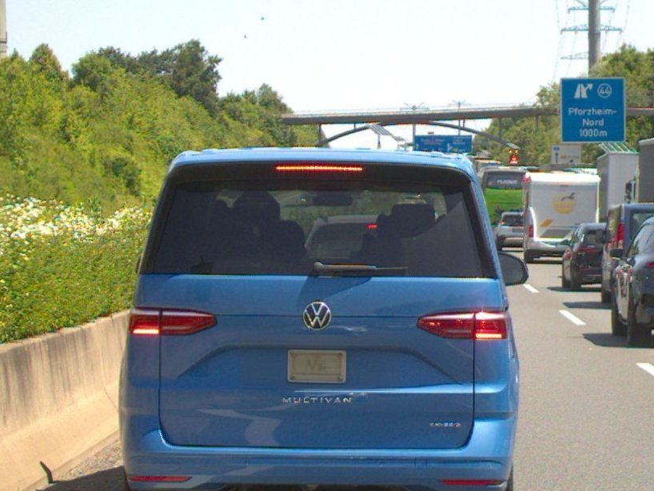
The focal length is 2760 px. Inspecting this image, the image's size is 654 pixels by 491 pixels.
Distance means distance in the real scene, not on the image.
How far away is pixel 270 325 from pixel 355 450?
2.26ft

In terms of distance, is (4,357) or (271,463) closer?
(271,463)

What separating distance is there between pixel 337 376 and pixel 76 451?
4.23 metres

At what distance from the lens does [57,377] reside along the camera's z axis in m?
16.6

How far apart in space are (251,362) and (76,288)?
5.17 meters

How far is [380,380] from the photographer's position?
12.5 m

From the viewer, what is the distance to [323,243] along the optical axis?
1301 centimetres

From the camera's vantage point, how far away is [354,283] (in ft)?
41.0

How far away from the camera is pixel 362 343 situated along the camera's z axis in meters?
12.6

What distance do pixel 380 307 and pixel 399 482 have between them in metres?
0.79

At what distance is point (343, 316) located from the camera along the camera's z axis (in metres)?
12.6

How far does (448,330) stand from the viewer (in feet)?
41.2

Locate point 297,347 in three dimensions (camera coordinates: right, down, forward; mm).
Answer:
(-135, 460, 12546)

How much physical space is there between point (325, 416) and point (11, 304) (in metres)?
3.36

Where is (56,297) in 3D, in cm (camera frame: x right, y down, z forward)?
(-164, 31, 1681)

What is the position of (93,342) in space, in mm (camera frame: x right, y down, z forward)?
(-1547, 634, 18278)

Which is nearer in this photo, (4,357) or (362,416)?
(362,416)

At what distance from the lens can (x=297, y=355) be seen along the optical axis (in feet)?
40.9

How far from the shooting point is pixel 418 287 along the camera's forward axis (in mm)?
12557

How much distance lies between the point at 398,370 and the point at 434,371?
23 cm
